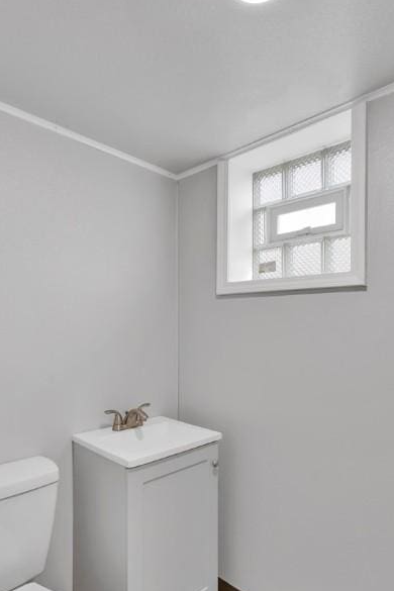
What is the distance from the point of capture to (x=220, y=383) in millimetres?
1906

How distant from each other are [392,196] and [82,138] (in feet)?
4.42

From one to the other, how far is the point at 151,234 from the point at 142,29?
1.01 m

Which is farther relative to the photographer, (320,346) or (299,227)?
(299,227)

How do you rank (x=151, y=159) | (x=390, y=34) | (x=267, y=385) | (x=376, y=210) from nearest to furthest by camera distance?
(x=390, y=34)
(x=376, y=210)
(x=267, y=385)
(x=151, y=159)

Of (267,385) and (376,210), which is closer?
(376,210)

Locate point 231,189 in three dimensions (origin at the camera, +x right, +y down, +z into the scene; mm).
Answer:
(178, -527, 1976)

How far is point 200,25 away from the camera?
1173mm

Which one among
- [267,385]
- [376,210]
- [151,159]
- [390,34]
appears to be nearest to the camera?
[390,34]

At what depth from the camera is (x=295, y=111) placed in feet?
5.20

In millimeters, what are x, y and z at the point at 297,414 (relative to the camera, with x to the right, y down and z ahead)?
(430, 511, 1581)

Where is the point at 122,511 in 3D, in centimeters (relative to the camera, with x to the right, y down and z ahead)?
(-27, 80, 136)

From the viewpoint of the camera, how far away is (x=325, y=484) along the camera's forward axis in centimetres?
146

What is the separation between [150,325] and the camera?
204 cm

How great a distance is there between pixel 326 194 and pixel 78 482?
1.68 m

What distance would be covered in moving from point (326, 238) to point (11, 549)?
1750 mm

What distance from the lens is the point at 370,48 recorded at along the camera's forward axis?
1.24 metres

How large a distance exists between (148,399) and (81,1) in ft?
5.27

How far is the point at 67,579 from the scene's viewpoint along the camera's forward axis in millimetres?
1597

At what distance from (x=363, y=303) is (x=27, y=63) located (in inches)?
56.3

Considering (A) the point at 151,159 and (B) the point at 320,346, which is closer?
(B) the point at 320,346

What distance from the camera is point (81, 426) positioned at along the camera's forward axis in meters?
1.71

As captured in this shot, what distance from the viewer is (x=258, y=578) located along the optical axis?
1655mm
